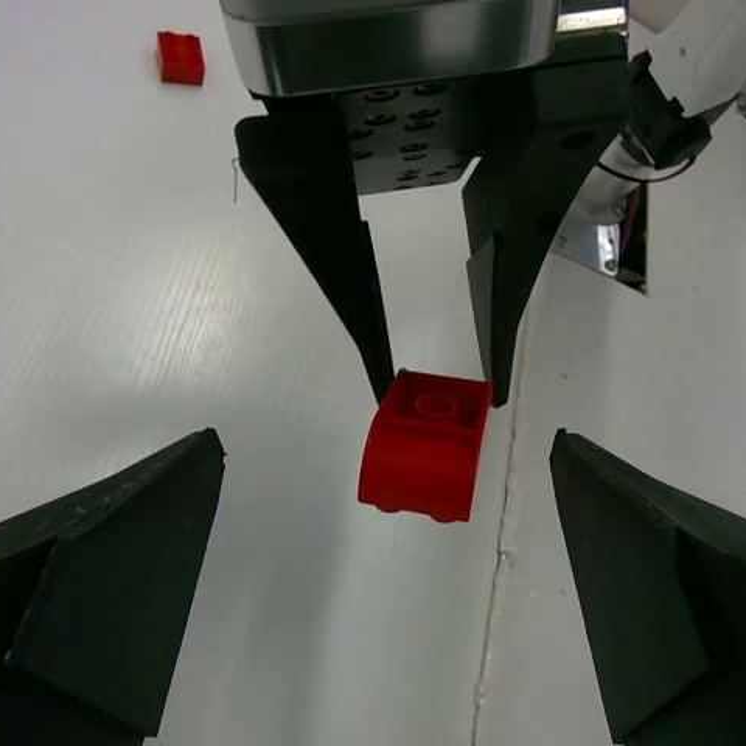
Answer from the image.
Measured only along the gripper's pointing direction, how far away from the fingertips is the red lego at (428, 428)? (Unit: cm)
=> 1.9 cm
For alignment with the red lego at (428, 428), what lateral step should the arm take? (Unit: cm)
=> 1.2 cm to the right
